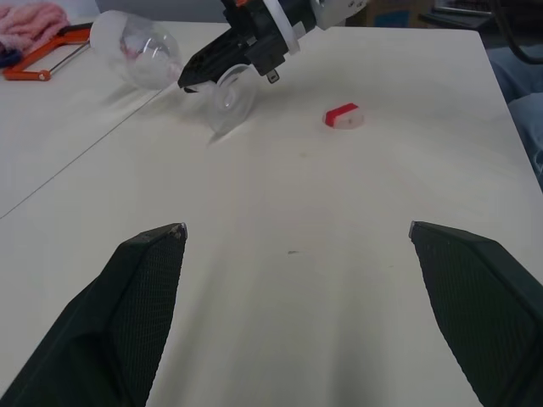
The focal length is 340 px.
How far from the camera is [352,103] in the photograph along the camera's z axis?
33.1 centimetres

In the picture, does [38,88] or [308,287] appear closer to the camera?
[308,287]

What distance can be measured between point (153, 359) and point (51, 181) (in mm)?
280

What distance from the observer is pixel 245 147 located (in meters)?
0.31

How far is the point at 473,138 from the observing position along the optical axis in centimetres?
31.5

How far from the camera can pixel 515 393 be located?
6.2 cm

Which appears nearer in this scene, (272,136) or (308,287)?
(308,287)

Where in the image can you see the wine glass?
(136, 55)

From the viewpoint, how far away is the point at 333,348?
0.559 feet

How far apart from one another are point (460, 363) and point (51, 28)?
769 mm

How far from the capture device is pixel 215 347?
173mm

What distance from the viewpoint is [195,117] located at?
358 mm

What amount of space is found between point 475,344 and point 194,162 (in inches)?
10.42

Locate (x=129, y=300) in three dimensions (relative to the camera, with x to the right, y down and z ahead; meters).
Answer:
(-0.028, 0.018, 0.064)

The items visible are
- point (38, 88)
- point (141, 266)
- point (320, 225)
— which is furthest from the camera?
point (38, 88)

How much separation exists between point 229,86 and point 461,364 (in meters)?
0.30

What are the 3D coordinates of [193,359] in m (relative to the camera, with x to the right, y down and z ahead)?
(-0.040, 0.078, 0.168)

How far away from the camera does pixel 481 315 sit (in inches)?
2.76
